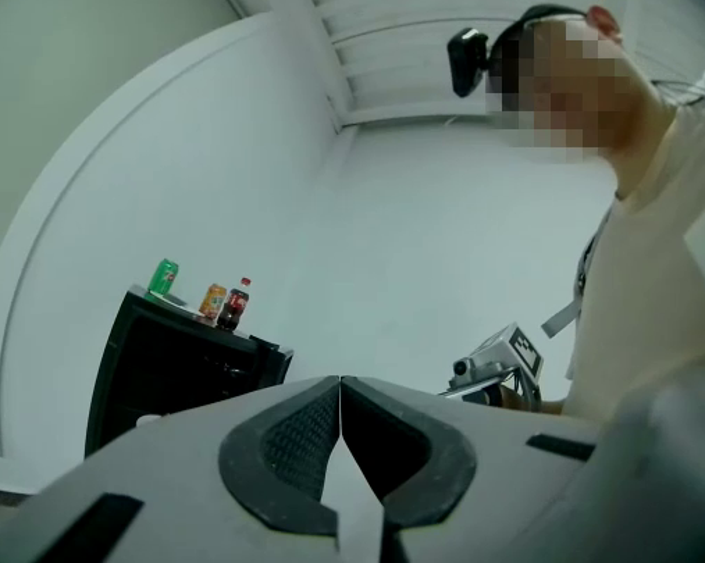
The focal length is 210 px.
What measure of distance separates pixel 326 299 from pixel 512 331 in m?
0.811

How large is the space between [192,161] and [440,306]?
1131 mm

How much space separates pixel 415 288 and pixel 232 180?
0.930 m

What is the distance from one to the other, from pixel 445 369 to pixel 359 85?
1.975 metres

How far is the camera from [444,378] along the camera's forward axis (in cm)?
70.9

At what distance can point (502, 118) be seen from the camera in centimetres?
111.1

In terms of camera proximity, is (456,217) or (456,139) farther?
(456,139)

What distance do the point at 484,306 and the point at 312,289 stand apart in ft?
2.503

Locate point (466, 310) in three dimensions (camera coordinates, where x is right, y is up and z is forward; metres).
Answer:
(0.454, -0.116, 0.787)

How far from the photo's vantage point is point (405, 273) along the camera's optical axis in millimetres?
921

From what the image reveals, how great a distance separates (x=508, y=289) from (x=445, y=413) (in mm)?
927

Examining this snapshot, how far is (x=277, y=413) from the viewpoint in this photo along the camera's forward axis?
0.068 m

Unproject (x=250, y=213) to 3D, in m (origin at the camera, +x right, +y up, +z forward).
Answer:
(-0.483, 0.329, 0.907)

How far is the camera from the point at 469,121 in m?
1.249

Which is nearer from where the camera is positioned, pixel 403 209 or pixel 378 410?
pixel 378 410

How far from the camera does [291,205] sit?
1.142 m

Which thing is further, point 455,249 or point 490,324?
point 455,249

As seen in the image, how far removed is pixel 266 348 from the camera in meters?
0.517

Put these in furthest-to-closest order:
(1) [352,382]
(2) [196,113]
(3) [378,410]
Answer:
(2) [196,113] > (1) [352,382] > (3) [378,410]

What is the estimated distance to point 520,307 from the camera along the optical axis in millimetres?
725

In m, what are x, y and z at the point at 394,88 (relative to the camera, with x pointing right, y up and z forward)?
(0.348, 1.472, 1.254)

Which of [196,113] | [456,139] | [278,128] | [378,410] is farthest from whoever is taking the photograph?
[456,139]

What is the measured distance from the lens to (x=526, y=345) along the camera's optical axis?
0.209m
